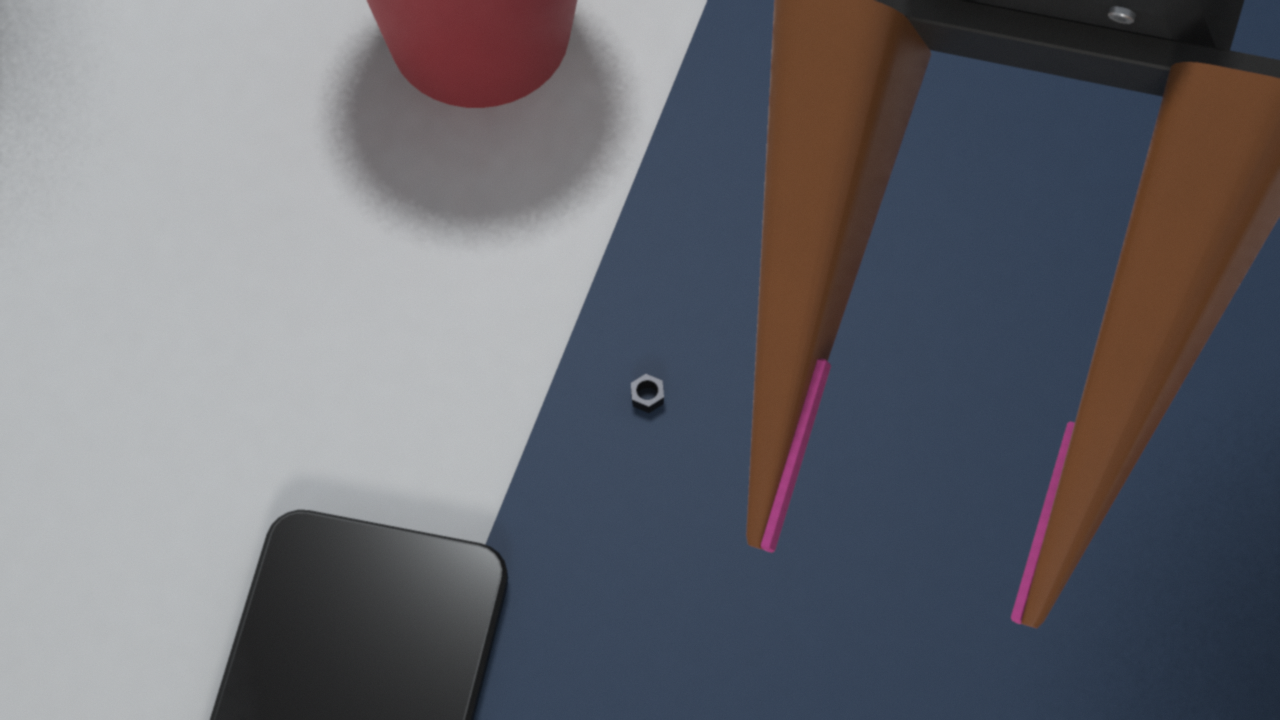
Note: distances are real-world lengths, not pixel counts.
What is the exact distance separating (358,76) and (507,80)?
5.4 centimetres

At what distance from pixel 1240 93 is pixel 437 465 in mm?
362

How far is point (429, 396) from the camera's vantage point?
0.783 m

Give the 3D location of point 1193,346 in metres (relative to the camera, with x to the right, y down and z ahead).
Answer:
(0.102, -0.002, 0.471)

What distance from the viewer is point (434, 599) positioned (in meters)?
0.741

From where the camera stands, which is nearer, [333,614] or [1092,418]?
[1092,418]

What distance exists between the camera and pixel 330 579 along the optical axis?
0.745m

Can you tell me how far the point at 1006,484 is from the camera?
766 millimetres

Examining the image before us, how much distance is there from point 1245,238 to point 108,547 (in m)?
0.405

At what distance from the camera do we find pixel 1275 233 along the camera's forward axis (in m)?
0.805

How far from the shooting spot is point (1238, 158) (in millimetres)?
461

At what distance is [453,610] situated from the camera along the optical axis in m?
0.740

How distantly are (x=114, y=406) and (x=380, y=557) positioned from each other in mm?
101

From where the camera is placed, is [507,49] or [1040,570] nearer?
[1040,570]

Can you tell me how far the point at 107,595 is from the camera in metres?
0.753

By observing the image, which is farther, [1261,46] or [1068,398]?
[1261,46]

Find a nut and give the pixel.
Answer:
(647,383)

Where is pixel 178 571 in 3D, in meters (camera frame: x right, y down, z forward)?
(-0.136, 0.062, 0.756)
